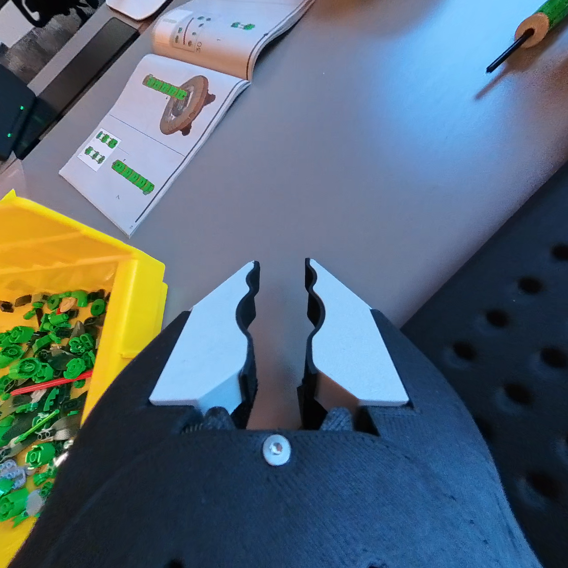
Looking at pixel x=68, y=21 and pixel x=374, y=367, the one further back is pixel x=68, y=21.
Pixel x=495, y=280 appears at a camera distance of 0.116 metres.
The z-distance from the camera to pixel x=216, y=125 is 0.238 metres.
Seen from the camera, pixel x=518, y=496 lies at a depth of 0.094 metres.
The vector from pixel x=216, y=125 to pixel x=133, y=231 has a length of 0.133 metres.
